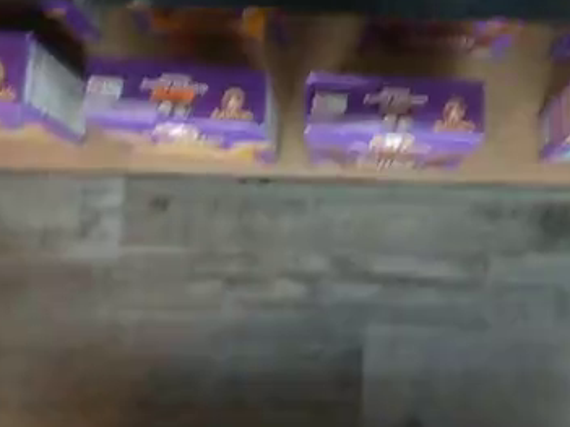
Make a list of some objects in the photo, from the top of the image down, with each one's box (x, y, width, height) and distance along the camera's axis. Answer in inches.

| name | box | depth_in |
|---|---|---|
| purple snack box | [130, 3, 156, 41] | 36.0 |
| purple snack box | [362, 18, 158, 40] | 36.3 |
| purple snack box | [86, 58, 190, 104] | 29.9 |
| purple snack box | [305, 73, 179, 96] | 30.1 |

